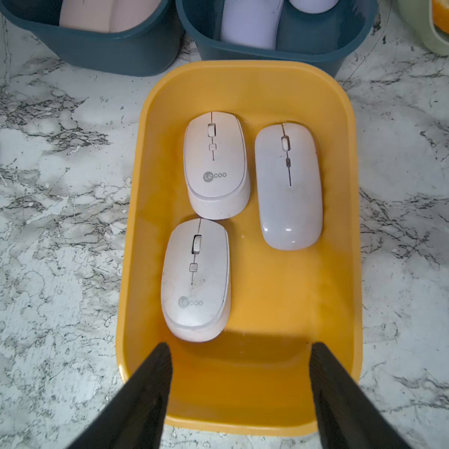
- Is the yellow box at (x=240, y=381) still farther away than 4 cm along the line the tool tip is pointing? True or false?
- true
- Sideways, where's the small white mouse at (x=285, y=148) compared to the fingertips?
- right 3.4 cm
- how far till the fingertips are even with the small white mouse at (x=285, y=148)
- 15.6 cm
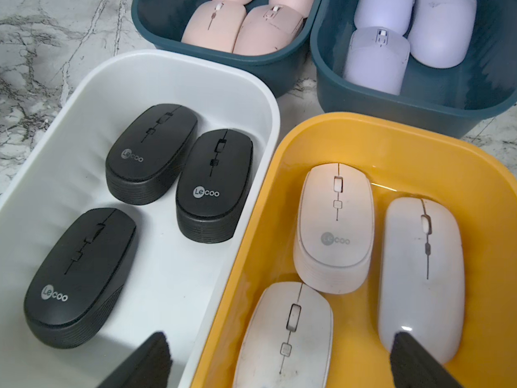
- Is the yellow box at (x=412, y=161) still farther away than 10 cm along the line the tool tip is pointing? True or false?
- true
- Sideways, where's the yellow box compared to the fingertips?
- right 9.6 cm
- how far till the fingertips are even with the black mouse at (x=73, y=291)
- 8.2 cm
